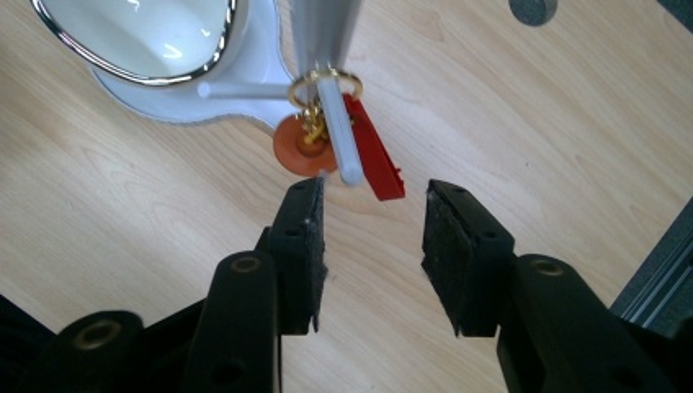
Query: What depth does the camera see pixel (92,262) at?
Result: 0.311 metres
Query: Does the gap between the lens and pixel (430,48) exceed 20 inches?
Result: no
